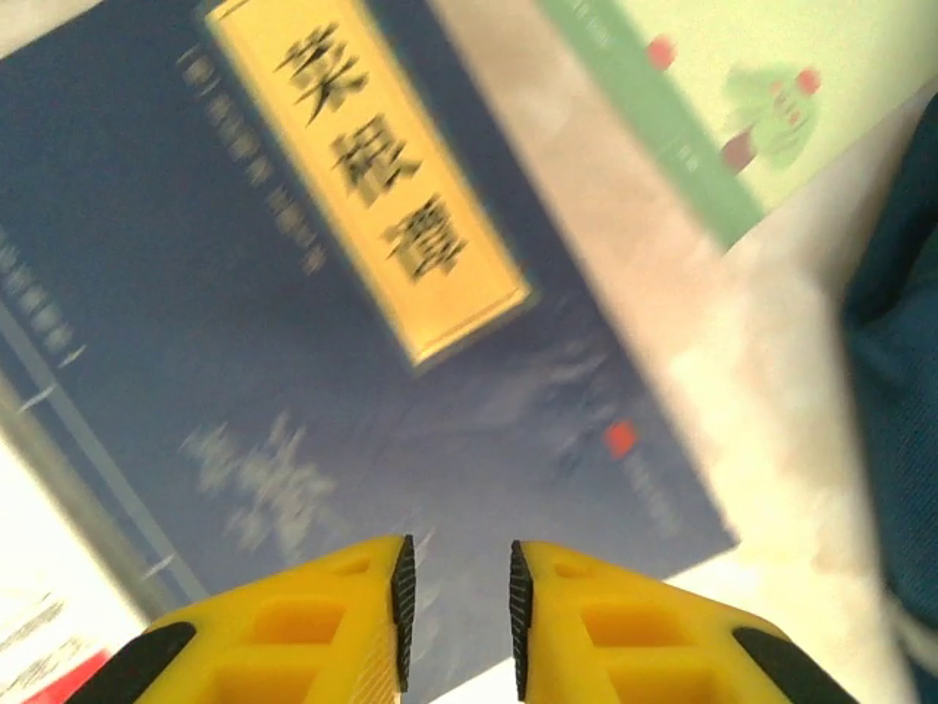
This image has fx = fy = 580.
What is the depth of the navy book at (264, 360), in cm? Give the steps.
True size ≈ 13.0 cm
Opposite edges: (69, 473), (539, 204)
Size in pixels = √((539 − 69)² + (473 − 204)²) = 542 px
Distance = focal length × true size ÷ size in pixels = 580 × 13.0 ÷ 542 = 13.9 cm
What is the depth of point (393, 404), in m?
0.142
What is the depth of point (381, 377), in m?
0.140
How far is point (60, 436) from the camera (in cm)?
13.4
